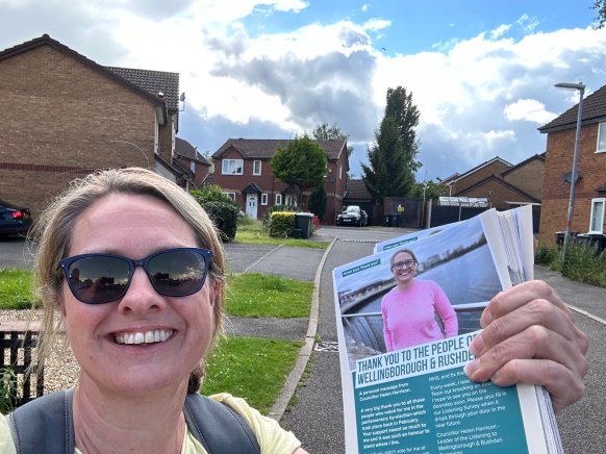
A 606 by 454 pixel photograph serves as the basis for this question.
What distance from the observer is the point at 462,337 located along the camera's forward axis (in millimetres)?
1071

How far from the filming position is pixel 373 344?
1.18 m

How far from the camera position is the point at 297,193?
180ft

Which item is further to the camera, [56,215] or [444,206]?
[444,206]

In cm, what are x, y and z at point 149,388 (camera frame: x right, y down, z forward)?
(-41, 43, 145)

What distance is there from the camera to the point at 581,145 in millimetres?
26140

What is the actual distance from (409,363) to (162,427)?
0.79 m

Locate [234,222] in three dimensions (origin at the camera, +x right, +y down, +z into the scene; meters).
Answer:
(-3.18, -0.21, 26.08)

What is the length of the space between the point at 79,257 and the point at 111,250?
9 centimetres

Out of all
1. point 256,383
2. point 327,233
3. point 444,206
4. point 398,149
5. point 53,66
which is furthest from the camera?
point 398,149

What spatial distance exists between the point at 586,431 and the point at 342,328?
16.6 ft

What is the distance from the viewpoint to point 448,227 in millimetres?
1129

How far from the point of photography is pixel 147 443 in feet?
4.95

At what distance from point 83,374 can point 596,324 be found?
36.3 ft

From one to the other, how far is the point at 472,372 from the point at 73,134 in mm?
27996

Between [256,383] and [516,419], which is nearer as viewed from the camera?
[516,419]

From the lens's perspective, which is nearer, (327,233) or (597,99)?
(597,99)

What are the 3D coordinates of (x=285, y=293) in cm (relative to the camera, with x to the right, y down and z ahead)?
(-38, 146, 1237)

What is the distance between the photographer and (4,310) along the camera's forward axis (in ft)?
30.0

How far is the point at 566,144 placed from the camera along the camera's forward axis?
2732 cm

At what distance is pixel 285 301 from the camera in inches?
443

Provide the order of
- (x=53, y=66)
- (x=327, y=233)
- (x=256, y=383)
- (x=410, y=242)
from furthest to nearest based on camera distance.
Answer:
1. (x=327, y=233)
2. (x=53, y=66)
3. (x=256, y=383)
4. (x=410, y=242)

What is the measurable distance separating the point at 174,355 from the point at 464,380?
79 cm
